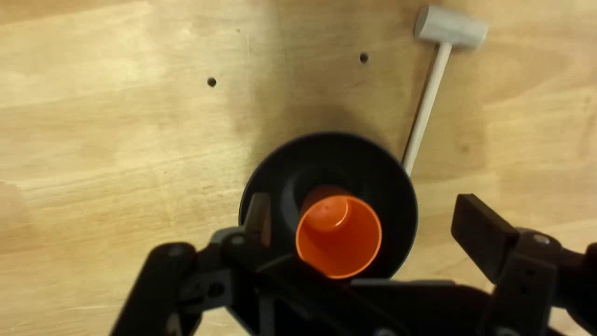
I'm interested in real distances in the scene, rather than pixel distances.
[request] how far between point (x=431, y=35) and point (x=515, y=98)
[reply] Taking depth into account, point (x=431, y=35) and point (x=515, y=98) are 12.3cm apart.
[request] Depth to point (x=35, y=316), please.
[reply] Measured from the camera, point (x=35, y=316) is 40.4cm away.
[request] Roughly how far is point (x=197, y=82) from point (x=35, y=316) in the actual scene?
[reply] In the real scene, point (x=197, y=82) and point (x=35, y=316) are separated by 33.8cm, point to point.
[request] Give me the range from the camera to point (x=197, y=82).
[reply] The distance between the camera and point (x=197, y=82) comes out to 35.4cm.
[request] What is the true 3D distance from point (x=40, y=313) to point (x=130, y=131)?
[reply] The direct distance between point (x=40, y=313) and point (x=130, y=131) works out to 24.8cm.
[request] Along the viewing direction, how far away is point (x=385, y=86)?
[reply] The distance from the camera to point (x=385, y=86) is 36.4cm.
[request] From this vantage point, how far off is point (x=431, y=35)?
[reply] Point (x=431, y=35) lies at roughly 33.8cm from the camera.
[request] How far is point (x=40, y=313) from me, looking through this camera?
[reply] In this image, the depth of point (x=40, y=313) is roughly 40.4cm.
